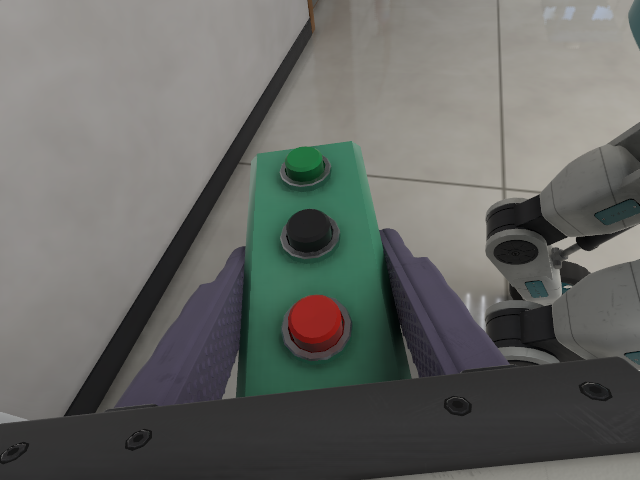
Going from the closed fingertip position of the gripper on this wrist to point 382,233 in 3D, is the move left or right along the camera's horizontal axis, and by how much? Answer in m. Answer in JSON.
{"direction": "right", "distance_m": 0.034}

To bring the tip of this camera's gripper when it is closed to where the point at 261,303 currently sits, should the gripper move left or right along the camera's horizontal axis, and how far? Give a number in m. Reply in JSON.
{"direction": "left", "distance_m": 0.023}

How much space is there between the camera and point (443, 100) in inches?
72.54

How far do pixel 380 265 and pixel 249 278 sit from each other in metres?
0.06

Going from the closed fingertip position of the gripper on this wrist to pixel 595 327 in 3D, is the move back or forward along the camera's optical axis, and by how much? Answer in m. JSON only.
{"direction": "forward", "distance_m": 0.323}

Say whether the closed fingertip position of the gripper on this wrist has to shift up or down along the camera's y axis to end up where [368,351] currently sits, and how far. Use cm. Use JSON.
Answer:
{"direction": "down", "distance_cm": 3.2}

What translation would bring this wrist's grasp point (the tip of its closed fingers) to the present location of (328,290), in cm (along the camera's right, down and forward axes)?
(0.5, 1.1, -4.8)

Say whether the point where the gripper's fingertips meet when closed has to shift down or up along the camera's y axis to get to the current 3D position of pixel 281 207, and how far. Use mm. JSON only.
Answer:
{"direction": "up", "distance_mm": 27}

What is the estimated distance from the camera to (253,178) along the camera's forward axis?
0.21 metres

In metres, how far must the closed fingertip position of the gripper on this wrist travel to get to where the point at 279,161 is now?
0.06

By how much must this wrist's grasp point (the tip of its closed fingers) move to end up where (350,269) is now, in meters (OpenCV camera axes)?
(0.015, 0.003, -0.042)

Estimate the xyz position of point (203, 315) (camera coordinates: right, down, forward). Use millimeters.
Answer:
(-42, 27, 135)

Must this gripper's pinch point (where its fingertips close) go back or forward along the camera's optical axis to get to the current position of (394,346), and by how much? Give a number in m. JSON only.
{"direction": "back", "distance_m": 0.065}

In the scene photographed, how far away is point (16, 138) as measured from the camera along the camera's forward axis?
0.79 metres

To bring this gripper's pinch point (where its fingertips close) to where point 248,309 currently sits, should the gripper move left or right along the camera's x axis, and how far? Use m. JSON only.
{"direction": "left", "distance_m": 0.028}

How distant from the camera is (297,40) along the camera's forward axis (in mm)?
2205

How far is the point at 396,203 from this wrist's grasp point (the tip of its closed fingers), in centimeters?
130.0

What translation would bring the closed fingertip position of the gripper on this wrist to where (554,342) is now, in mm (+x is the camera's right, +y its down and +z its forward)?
(376, 154, 395)

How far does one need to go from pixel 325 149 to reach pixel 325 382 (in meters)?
0.13

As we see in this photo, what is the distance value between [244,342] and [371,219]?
0.08 meters
